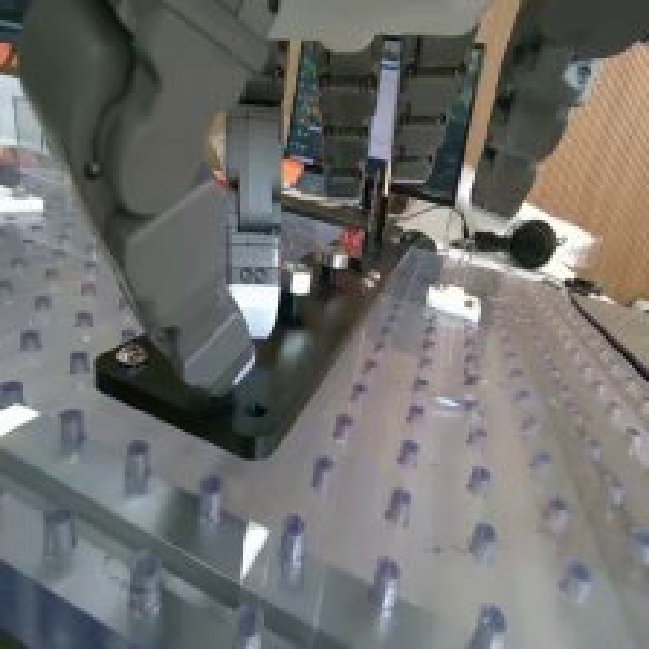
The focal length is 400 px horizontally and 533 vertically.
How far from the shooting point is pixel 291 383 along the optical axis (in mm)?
148

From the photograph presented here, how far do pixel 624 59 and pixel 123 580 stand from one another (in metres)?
2.889

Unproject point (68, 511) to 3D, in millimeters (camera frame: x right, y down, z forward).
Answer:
(-60, 33, 91)

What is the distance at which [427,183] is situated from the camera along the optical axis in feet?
3.577

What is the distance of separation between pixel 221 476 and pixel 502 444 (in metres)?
0.107

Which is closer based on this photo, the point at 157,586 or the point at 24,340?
the point at 157,586

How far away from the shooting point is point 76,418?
11.6 centimetres

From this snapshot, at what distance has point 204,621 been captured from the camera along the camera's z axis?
7.9 cm

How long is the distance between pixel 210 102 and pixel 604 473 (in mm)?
169

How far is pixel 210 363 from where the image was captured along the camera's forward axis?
95 mm

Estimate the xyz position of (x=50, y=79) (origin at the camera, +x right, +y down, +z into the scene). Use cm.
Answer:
(-4.3, -2.9, 6.1)

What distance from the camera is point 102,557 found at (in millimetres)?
86

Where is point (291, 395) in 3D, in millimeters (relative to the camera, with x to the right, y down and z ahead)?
(-13, 19, 140)

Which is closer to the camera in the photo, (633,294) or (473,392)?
(473,392)

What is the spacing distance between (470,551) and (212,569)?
6.7 centimetres

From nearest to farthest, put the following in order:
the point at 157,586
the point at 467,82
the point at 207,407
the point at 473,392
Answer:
the point at 157,586, the point at 207,407, the point at 473,392, the point at 467,82

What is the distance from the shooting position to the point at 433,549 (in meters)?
0.105

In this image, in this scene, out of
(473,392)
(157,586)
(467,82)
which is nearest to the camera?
(157,586)

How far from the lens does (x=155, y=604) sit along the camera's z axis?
80 millimetres

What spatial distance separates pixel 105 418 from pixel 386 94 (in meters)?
1.138

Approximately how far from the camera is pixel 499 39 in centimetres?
251.7

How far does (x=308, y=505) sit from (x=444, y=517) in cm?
4.0

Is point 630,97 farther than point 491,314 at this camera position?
Yes
